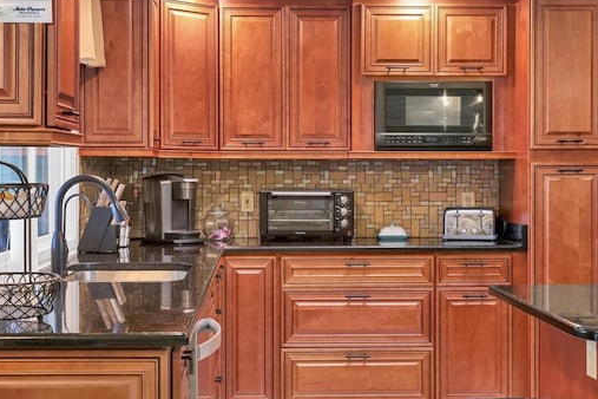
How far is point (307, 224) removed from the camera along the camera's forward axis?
4.66 metres

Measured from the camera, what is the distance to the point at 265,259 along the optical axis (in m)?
4.34

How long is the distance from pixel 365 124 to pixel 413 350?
1.23m

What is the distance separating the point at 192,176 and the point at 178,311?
273 centimetres

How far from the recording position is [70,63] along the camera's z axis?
7.79ft

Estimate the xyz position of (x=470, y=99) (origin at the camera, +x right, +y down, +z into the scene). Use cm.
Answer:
(93, -54, 462)

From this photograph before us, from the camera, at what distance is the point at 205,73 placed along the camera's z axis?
15.0 feet

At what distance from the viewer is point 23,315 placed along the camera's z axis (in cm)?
214

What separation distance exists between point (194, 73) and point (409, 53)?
1160 millimetres

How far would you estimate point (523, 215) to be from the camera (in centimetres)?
448

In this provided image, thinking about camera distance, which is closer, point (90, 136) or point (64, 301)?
point (64, 301)

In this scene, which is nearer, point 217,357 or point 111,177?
point 217,357

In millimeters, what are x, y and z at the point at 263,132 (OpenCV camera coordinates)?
(-192, -362, 4623)

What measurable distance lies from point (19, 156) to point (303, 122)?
64.0 inches

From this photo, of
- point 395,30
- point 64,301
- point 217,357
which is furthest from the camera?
point 395,30

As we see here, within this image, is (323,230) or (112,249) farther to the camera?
(323,230)

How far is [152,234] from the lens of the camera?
452cm

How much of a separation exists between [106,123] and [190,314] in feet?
7.46

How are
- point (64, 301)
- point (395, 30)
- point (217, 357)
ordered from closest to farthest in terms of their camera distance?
point (64, 301)
point (217, 357)
point (395, 30)

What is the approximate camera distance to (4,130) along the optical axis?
218cm

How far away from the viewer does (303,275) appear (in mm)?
4353

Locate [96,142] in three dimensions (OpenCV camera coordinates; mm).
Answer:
(-1021, -288, 4277)

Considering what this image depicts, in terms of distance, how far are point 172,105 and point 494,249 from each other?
72.5 inches
